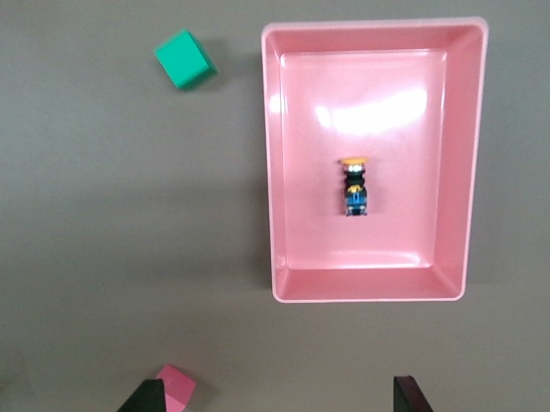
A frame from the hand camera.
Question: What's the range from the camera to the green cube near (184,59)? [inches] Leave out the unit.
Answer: 18.5

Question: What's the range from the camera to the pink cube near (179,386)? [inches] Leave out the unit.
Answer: 24.1

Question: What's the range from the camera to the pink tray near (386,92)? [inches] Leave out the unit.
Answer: 20.3

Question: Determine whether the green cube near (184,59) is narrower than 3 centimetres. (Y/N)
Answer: N.

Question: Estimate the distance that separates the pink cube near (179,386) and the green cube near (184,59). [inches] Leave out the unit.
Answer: 18.7

